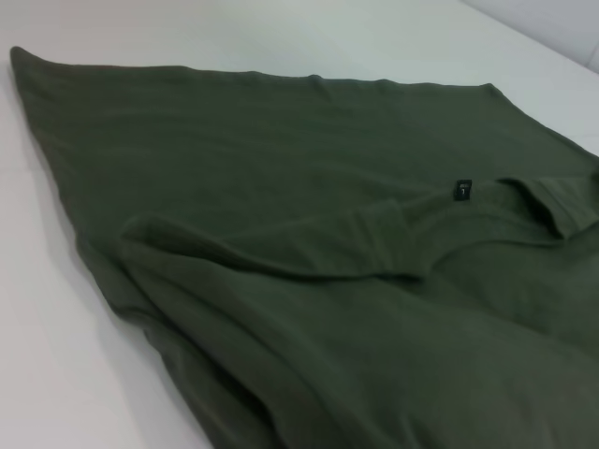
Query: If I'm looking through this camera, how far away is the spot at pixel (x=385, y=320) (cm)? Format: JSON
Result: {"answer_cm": 29.1}
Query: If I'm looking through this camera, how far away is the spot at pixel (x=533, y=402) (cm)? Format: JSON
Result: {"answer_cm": 27.0}
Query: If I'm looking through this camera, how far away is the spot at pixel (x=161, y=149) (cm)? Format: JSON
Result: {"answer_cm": 37.9}
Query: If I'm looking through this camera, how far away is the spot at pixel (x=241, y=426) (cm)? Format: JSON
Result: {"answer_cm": 22.2}
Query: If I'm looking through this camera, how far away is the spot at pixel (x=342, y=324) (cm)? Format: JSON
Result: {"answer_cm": 28.2}
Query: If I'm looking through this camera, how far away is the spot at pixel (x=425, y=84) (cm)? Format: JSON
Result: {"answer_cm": 62.8}
